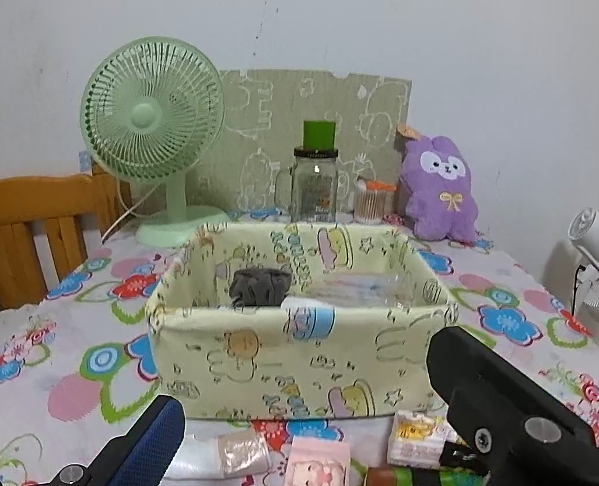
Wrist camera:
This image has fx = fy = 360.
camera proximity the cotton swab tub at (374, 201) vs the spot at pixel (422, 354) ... the spot at pixel (422, 354)
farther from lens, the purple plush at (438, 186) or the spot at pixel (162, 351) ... the purple plush at (438, 186)
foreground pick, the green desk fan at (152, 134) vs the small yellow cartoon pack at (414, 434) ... the small yellow cartoon pack
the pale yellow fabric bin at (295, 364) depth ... 212 mm
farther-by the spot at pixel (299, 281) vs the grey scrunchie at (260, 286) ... 51 mm
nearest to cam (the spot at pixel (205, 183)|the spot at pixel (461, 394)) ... the spot at pixel (461, 394)
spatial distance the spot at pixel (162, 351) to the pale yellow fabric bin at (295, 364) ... 83 mm
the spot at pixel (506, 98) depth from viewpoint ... 639 mm
